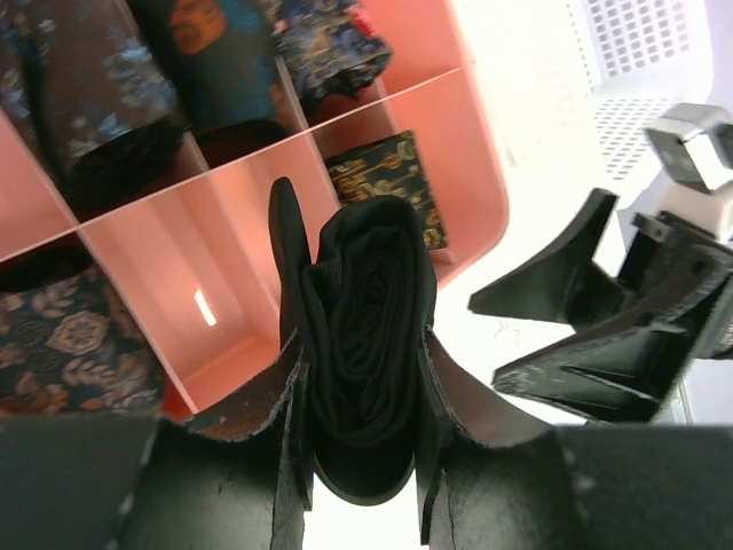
Query: Please compare the pink divided tray @ x=377, y=101 and point x=155, y=359 and say which is nearer to the camera.
Result: point x=155, y=359
Query: Give the depth of point x=542, y=519 relative to the camera. (Unit: cm)
Result: 4
Query: Need depth of point x=278, y=407 from the camera. (Unit: cm)
Result: 8
